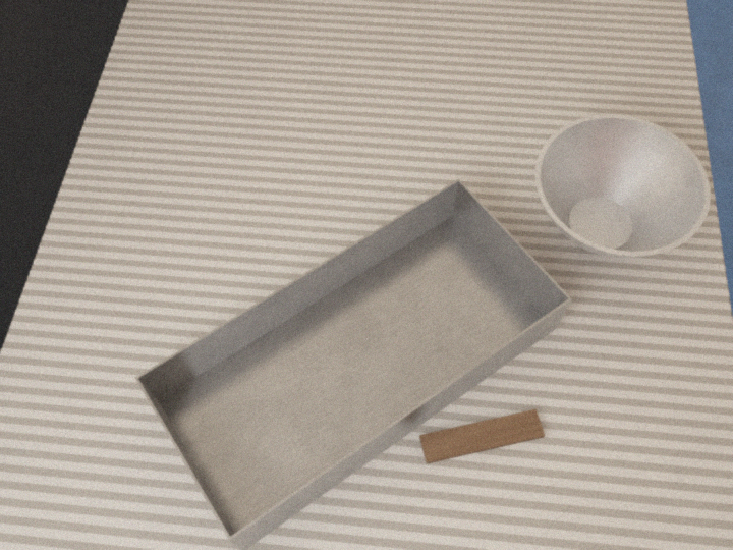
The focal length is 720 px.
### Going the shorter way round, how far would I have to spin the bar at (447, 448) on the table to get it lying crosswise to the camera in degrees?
Approximately 12 degrees.

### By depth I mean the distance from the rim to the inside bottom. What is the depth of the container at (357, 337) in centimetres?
Approximately 6 cm.

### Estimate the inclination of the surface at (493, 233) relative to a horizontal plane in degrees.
Approximately 90 degrees.

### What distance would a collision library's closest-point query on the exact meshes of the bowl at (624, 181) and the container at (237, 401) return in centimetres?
Approximately 3 cm.

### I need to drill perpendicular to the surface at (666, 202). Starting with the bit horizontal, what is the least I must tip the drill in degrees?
Approximately 32 degrees.

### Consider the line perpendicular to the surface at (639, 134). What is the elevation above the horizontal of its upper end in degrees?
Approximately 25 degrees.

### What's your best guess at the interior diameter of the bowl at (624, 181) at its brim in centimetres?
Approximately 15 cm.

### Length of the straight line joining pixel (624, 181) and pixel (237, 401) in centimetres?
Approximately 43 cm.

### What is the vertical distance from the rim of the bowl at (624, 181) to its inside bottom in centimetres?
Approximately 7 cm.

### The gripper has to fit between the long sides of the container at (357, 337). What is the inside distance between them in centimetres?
Approximately 15 cm.

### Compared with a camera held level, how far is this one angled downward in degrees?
Approximately 62 degrees.

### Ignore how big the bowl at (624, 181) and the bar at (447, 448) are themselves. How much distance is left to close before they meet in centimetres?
Approximately 15 cm.

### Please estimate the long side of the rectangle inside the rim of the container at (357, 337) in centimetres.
Approximately 34 cm.

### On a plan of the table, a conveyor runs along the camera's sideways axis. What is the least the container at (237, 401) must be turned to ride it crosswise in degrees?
Approximately 57 degrees.

